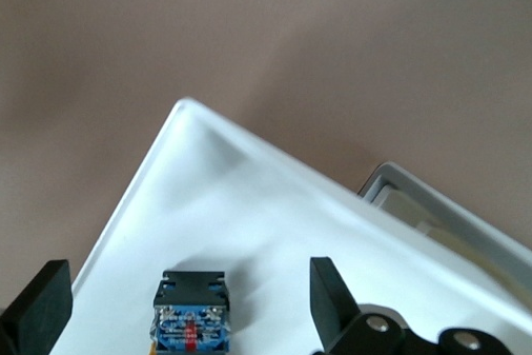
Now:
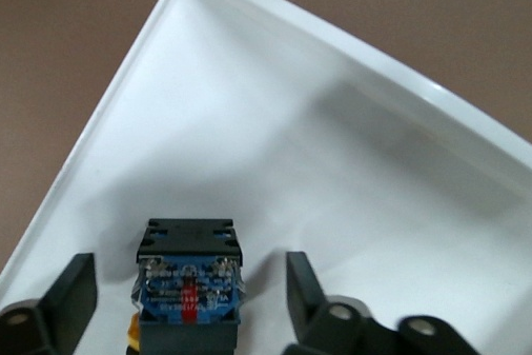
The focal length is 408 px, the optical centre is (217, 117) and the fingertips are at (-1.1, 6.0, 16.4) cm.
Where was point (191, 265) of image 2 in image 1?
[191, 312]
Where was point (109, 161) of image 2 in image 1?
[132, 232]
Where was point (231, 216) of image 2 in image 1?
[224, 269]
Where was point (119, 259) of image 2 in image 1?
[140, 307]
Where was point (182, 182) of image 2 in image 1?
[186, 246]
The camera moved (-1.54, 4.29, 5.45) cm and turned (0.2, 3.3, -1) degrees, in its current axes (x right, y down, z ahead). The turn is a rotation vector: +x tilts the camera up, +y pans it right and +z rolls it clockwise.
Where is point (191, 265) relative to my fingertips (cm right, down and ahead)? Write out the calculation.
Same point in image 1: (191, 312)
Lens distortion: small
Corrected for the turn = (191, 312) rotated by (-0.2, -3.3, 1) degrees = (164, 314)
Parallax in y = 314 − 265 = 49 px
Pixels from centre = 314 − 117 = 197 px
Depth = (focal length × move down − pixels from centre × move ahead) ÷ parallax = (408 × 4.29 − 197 × 5.45) ÷ 49 = (1750.32 − 1073.65) ÷ 49 = 676.67 ÷ 49 = 13.8 cm
Right of the camera = (x − centre x) × depth ÷ focal length = (191 − 217) × 13.8 ÷ 408 = -0.9 cm
Down from the camera = (y − centre y) × depth ÷ focal length = (265 − 117) × 13.8 ÷ 408 = 5.0 cm
From the fingertips = (right, down, depth) − fingertips = (-0.9, 5.0, 13.8) − (-1.1, 6.0, 16.4) = (0.2, -1.0, -2.6) cm
Between the fingers? maybe
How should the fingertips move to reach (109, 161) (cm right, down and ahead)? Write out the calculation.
Same point in image 1: (132, 232)
Lens distortion: small
Corrected for the turn = (132, 232) rotated by (-0.2, -3.3, 1) degrees = (105, 233)
Parallax in y = 233 − 161 = 72 px
Pixels from centre = 233 − 117 = 116 px
Depth = (focal length × move down − pixels from centre × move ahead) ÷ parallax = (408 × 4.29 − 116 × 5.45) ÷ 72 = (1750.32 − 632.2) ÷ 72 = 1118.12 ÷ 72 = 15.5 cm
Right of the camera = (x − centre x) × depth ÷ focal length = (109 − 217) × 15.5 ÷ 408 = -4.1 cm
Down from the camera = (y − centre y) × depth ÷ focal length = (161 − 117) × 15.5 ÷ 408 = 1.7 cm
From the fingertips = (right, down, depth) − fingertips = (-4.1, 1.7, 15.5) − (-1.1, 6.0, 16.4) = (-3.0, -4.3, -0.9) cm
Between the fingers? no
